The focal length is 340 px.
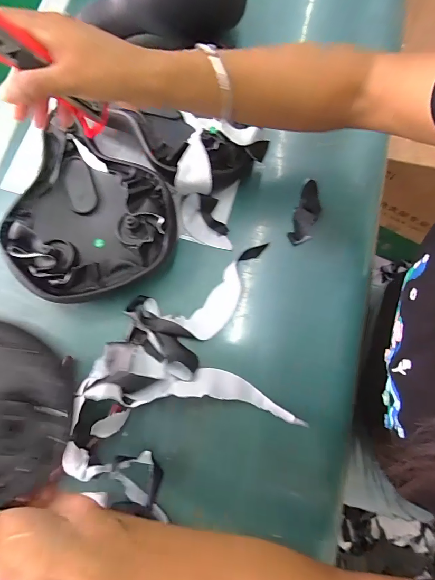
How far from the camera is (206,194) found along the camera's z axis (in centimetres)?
40.3

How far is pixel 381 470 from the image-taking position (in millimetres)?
485

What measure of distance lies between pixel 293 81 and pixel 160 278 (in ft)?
0.82

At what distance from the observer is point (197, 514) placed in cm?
35.0

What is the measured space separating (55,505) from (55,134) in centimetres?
37.8

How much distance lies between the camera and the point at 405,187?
99.8 cm

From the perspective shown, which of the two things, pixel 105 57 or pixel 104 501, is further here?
pixel 104 501

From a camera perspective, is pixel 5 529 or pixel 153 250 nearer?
pixel 5 529

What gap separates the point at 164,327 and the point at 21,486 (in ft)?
0.61

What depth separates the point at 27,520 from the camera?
23.4 cm

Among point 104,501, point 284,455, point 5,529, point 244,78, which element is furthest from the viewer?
point 284,455

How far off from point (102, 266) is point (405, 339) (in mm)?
302

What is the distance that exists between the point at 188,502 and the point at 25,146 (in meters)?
0.48

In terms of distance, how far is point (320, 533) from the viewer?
345mm

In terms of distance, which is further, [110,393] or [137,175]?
[137,175]

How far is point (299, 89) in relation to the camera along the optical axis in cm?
31.7

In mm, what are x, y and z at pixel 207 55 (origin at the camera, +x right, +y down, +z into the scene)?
(-9, -198, 287)

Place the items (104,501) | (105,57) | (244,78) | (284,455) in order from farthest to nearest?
(284,455) > (104,501) > (244,78) > (105,57)

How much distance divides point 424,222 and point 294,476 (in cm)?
99.5

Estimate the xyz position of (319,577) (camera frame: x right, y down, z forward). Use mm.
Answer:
(81, 228, 270)

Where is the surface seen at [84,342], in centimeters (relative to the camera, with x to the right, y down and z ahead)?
(-15.8, 6.2, 40.3)

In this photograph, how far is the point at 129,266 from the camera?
0.38 metres

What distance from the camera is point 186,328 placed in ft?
1.26
